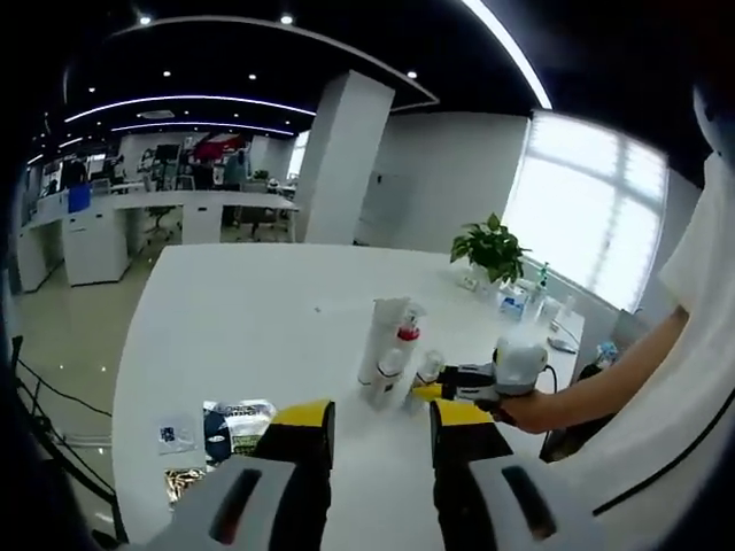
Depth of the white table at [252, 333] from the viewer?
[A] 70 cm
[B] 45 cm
[B] 45 cm
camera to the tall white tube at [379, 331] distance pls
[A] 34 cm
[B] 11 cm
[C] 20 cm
[A] 34 cm
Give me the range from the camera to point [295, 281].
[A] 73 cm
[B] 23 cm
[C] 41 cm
[A] 73 cm
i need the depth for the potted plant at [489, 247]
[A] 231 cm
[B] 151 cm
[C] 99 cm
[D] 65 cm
[C] 99 cm
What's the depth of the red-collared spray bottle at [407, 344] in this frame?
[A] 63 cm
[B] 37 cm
[B] 37 cm
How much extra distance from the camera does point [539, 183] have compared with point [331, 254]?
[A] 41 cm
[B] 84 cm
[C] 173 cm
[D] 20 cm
[B] 84 cm
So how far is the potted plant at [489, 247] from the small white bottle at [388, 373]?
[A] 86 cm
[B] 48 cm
[A] 86 cm
